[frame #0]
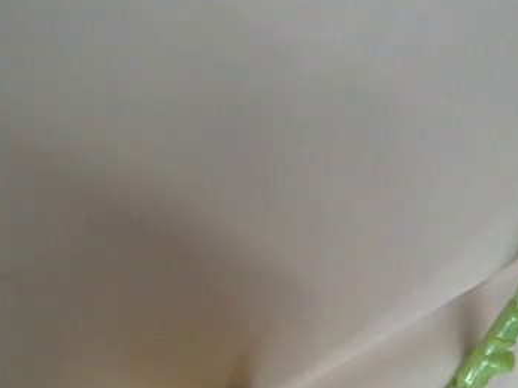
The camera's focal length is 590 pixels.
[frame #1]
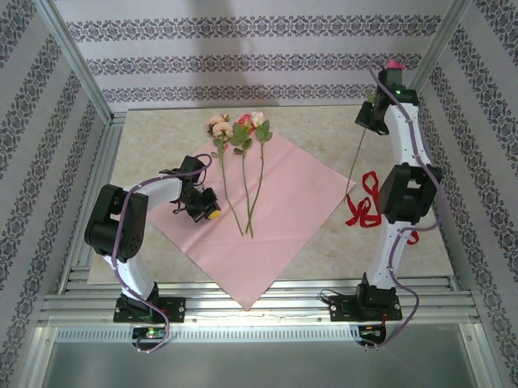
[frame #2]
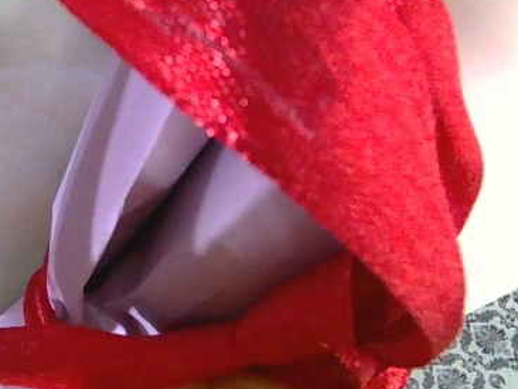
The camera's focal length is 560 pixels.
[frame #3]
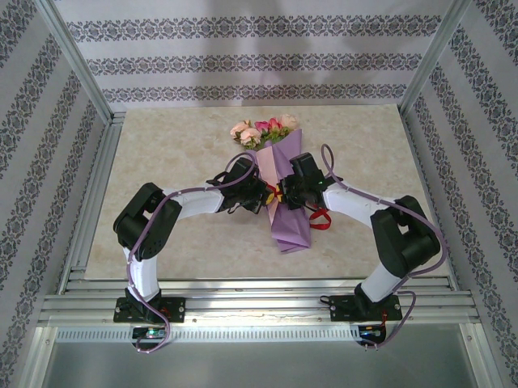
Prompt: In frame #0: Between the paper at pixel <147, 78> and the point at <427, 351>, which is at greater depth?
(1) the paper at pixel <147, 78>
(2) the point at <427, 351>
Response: 2

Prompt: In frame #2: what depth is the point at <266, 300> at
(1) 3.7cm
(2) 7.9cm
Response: 2

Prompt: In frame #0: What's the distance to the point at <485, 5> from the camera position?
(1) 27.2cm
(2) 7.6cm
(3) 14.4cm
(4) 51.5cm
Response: 2

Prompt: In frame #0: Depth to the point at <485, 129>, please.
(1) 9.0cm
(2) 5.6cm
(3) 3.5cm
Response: 1

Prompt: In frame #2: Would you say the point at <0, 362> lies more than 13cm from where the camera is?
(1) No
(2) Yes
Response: 1

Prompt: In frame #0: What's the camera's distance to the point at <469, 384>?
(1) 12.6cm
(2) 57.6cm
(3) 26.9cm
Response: 1

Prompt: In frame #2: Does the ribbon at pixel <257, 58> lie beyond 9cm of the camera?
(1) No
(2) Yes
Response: 1

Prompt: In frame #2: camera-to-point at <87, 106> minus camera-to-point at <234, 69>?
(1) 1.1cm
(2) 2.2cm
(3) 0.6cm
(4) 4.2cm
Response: 4

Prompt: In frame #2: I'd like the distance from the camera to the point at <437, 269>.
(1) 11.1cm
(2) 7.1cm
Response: 2

